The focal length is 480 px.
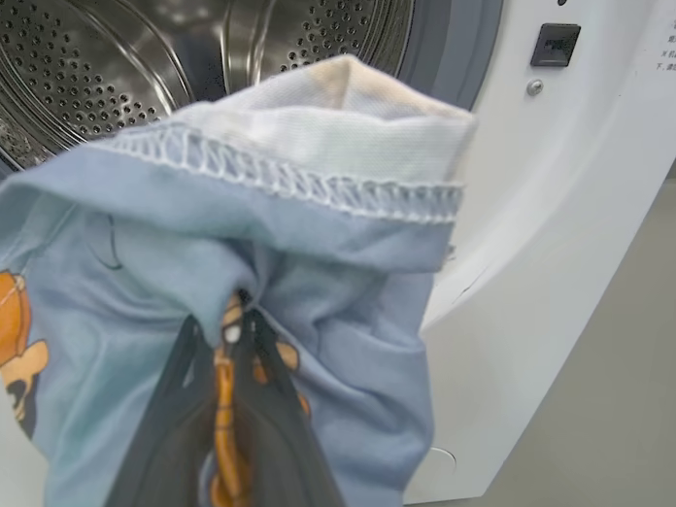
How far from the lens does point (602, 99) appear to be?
291mm

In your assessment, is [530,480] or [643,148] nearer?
[643,148]

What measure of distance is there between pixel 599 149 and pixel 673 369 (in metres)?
0.581

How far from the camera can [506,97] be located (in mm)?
287

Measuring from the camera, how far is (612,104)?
11.42 inches

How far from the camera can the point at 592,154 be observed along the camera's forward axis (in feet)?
1.003

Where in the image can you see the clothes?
[122,269]

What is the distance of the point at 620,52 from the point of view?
278 mm

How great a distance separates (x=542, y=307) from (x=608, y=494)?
32.8cm

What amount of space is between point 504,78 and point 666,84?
87 mm

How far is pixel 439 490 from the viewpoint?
0.515 meters

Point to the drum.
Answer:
(84, 46)

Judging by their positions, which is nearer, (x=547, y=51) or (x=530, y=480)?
(x=547, y=51)

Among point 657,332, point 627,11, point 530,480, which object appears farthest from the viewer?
point 657,332

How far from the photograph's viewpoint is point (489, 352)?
0.394 meters

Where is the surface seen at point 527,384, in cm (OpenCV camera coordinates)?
(15.3, 10.7, 43.5)

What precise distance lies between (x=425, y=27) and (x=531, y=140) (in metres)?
0.092

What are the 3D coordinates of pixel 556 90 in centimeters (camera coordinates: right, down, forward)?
(12.0, -9.1, 29.1)

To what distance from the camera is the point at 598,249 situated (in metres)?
0.356
